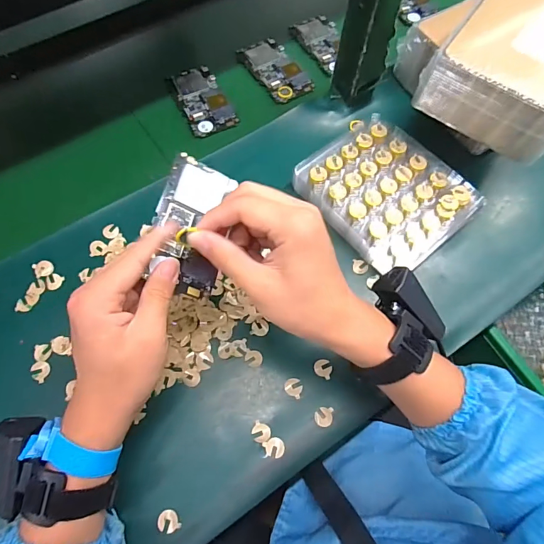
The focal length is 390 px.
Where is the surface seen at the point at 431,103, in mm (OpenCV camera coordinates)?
(176, -187, 433)

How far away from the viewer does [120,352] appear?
0.868 feet

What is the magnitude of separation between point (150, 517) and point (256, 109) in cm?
49.5

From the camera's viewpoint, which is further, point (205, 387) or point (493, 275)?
point (493, 275)

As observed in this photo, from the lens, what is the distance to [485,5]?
0.397 metres

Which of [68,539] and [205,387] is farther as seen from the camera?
[205,387]

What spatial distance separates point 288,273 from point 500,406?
18.5cm

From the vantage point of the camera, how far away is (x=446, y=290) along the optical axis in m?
0.434

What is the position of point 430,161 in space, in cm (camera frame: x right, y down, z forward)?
(18.8, -13.1, 46.5)

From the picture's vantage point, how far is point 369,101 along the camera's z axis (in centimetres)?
53.7

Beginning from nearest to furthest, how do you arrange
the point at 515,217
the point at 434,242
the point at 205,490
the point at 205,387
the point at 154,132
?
the point at 205,490 → the point at 205,387 → the point at 434,242 → the point at 515,217 → the point at 154,132

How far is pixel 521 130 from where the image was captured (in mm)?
396

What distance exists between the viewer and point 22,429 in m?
0.297

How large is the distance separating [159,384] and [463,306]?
33.0 centimetres

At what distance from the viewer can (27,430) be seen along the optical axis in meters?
0.296

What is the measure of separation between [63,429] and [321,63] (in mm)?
573

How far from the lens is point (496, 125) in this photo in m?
0.411

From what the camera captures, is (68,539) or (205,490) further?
(205,490)

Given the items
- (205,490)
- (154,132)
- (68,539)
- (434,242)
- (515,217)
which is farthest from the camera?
(154,132)

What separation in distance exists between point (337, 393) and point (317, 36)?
1.744 ft

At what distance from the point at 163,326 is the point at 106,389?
0.191 feet

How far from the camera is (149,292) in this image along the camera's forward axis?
0.297 m

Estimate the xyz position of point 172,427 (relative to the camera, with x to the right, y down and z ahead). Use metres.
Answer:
(-0.097, 0.151, 0.371)
